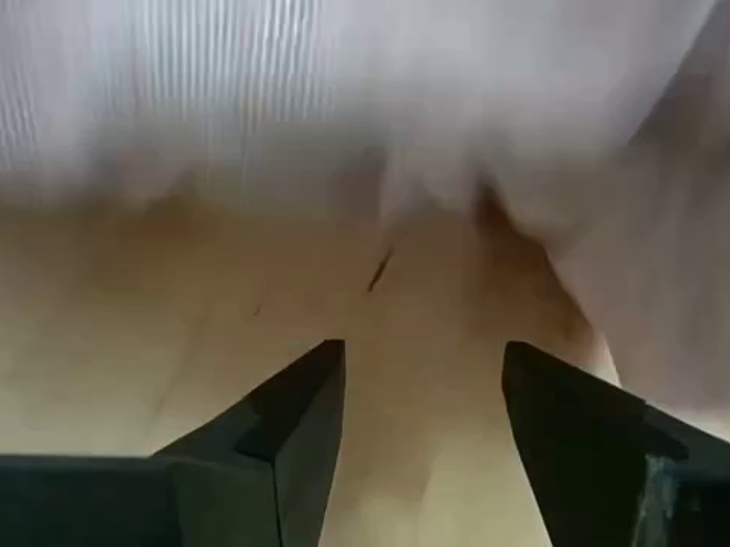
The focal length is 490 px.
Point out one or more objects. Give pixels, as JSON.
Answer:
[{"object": "pink cloth", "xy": [482, 105]}]

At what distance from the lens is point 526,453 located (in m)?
0.090

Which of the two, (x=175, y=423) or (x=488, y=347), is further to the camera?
(x=488, y=347)

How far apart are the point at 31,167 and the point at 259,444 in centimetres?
18.1

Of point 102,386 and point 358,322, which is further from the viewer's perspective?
point 358,322

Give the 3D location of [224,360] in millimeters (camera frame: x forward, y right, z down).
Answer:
(175, -50, 31)

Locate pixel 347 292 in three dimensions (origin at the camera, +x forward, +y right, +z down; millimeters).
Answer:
(200, -7, 8)

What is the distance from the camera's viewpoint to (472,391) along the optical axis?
7.68 inches

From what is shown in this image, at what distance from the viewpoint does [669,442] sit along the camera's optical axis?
0.061 metres

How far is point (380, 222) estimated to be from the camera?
22.0 cm

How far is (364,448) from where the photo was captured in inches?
6.85

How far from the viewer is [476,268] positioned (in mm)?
224

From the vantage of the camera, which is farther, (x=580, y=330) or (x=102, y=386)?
(x=580, y=330)

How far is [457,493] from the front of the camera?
17.5cm

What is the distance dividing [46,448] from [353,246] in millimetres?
129

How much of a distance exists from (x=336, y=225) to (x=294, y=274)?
3.1 centimetres

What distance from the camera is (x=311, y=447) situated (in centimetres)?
7.6

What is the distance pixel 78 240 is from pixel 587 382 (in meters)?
0.176
